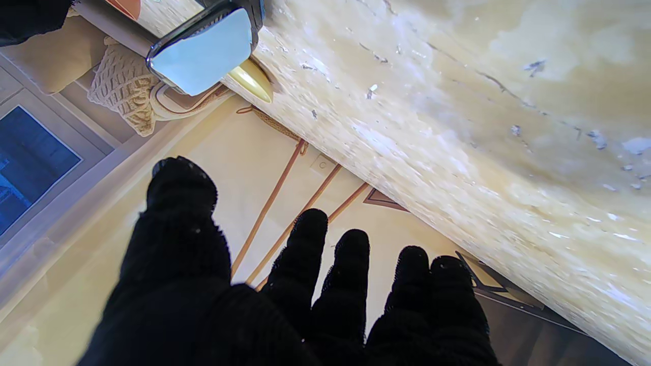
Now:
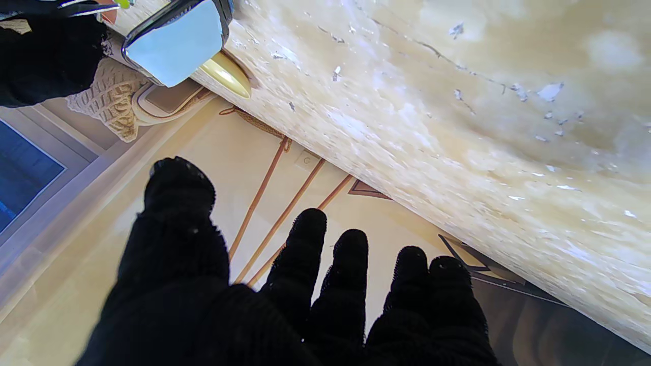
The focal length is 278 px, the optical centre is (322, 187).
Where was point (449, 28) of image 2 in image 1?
[524, 64]
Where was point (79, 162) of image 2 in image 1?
[95, 154]
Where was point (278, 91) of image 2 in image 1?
[301, 98]
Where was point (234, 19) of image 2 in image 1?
[264, 26]
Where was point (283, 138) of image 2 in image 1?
[299, 141]
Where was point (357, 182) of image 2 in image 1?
[373, 191]
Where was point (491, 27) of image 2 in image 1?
[581, 69]
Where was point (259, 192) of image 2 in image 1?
[272, 195]
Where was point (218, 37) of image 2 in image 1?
[247, 46]
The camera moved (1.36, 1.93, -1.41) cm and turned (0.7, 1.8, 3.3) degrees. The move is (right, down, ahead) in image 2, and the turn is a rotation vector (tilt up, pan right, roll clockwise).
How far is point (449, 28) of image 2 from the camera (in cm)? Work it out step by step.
In image 1: (524, 64)
Lens distortion: small
Without the rotation = (524, 64) rotated by (-0.7, -1.8, -3.3) degrees = (503, 60)
Parallax in x = 503 - 449 = 54 px
Pixels from centre = 503 - 322 = 181 px
Depth = (focal length × move right - pixels from centre × move ahead) / parallax = (278 × 1.36 - 181 × (-1.41)) / 54 = (378.08 - (-255.21)) / 54 = 633.29 / 54 = 11.7 cm
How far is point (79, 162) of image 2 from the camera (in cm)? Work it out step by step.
In image 1: (95, 154)
Lens distortion: small
Without the rotation = (95, 154) rotated by (-0.7, -1.8, -3.3) degrees = (79, 170)
Parallax in y = 170 - 162 = 8 px, too small to triangulate
Depth ≈ 60.3 cm
